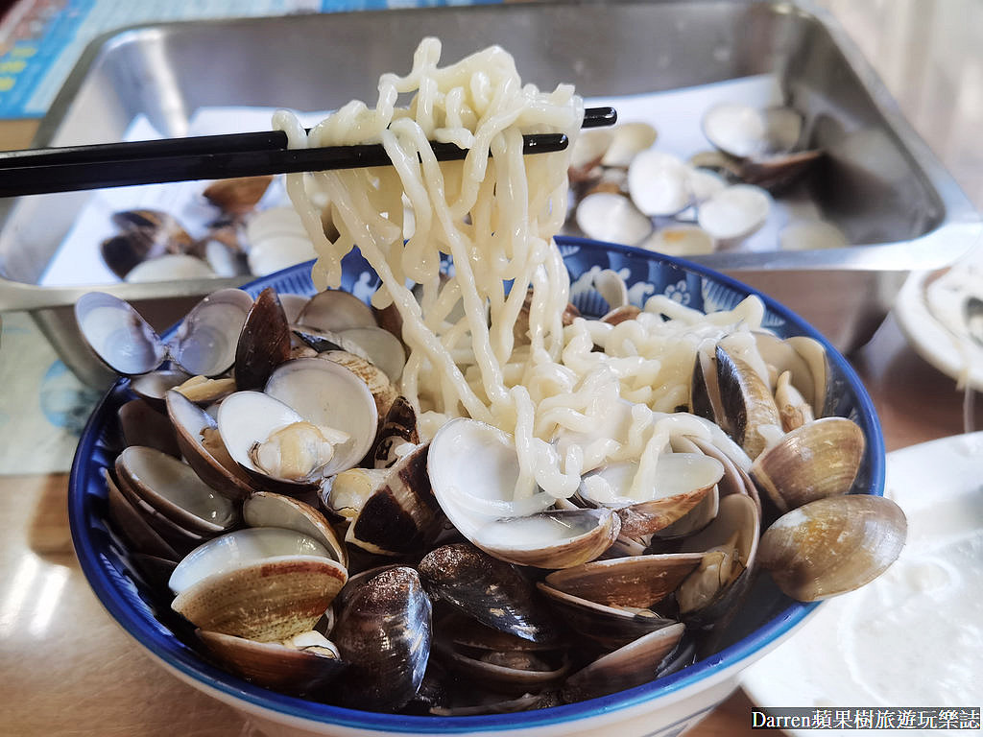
Query: How much does the clam at pixel x=495, y=505 measure along its longest side?
A. 17 cm
B. 9 cm
C. 5 cm
D. 3 cm
Result: C
Query: I'm curious how long the clam shell at pixel x=263, y=597 is.
A. 4 cm
B. 9 cm
C. 6 cm
Result: A
Query: Any idea how far the clam at pixel x=495, y=505 is from the clam shell at pixel x=263, y=597?
A. 7 cm
B. 4 cm
C. 2 cm
D. 12 cm
Result: A
